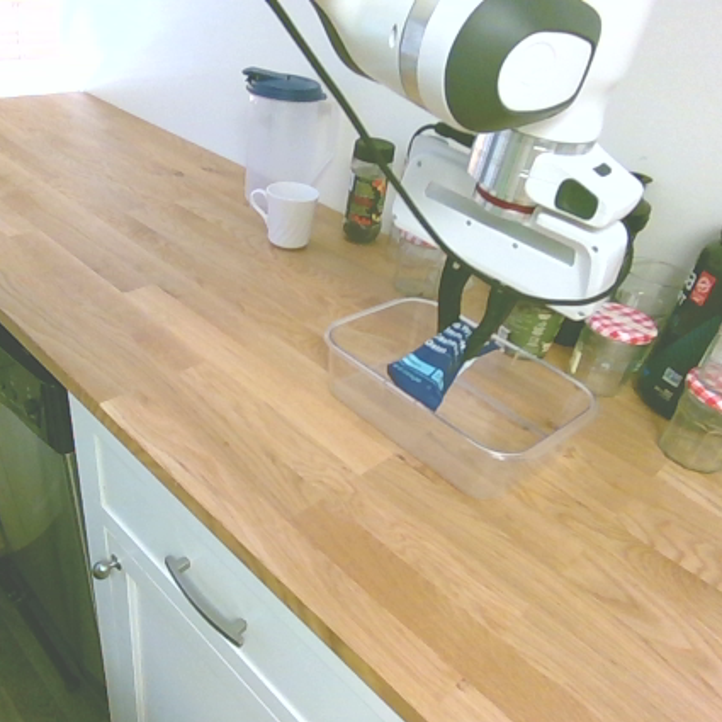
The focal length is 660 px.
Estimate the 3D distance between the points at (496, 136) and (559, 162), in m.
0.049
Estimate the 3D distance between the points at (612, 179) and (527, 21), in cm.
15.8
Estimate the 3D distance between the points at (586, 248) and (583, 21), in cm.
15.9
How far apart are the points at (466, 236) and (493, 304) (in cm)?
6.4
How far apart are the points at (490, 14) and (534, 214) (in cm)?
17.6
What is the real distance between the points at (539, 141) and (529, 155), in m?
0.011
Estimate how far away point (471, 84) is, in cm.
39.2
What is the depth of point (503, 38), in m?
0.375
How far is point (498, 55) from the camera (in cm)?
38.0
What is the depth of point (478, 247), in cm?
55.9
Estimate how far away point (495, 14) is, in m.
0.372
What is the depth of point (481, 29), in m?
0.375
